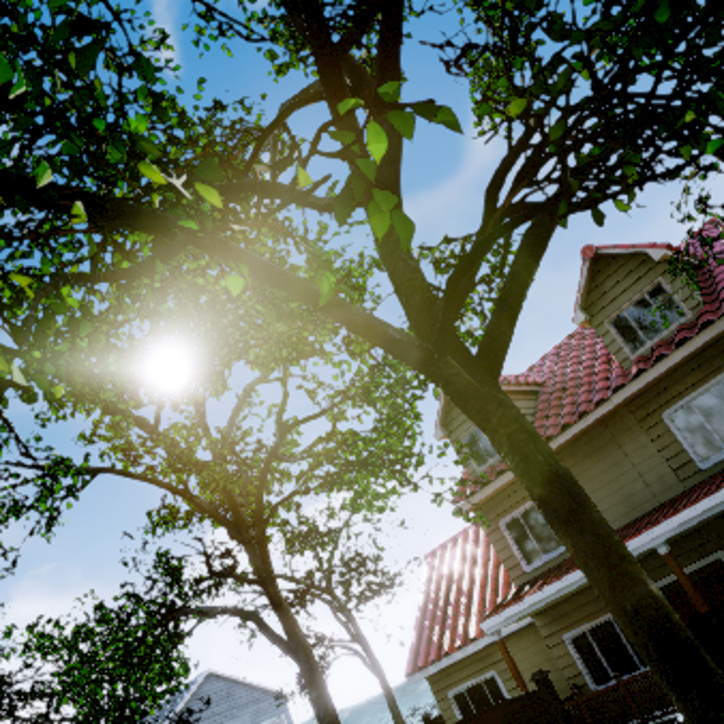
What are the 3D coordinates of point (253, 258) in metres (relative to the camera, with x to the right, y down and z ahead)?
(-1.04, -0.99, 6.43)

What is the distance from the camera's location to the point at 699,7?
8.98 meters

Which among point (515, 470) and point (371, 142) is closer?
point (371, 142)

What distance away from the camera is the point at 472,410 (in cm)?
749

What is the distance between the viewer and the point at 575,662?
16.5 meters

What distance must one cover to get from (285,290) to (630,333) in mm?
11372

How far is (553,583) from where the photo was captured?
48.2 feet

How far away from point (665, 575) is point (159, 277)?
481 inches

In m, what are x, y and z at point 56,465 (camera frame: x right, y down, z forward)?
(-6.74, 2.27, 14.66)

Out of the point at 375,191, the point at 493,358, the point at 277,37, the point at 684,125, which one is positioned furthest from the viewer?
the point at 277,37

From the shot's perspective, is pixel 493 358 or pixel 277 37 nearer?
pixel 493 358

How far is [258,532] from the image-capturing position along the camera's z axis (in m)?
20.0

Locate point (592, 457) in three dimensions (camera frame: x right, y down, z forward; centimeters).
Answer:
(531, 220, 1634)

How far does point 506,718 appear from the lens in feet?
39.6

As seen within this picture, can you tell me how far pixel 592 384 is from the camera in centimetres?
1686

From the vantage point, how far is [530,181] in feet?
20.2

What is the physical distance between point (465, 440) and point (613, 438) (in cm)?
405

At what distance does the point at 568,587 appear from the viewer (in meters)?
14.5

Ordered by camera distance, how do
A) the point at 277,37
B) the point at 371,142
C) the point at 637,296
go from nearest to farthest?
the point at 371,142
the point at 277,37
the point at 637,296

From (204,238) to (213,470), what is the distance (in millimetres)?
12867

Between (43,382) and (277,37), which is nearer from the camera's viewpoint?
(43,382)

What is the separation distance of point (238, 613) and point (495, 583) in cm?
788

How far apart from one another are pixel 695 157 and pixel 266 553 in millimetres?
17408
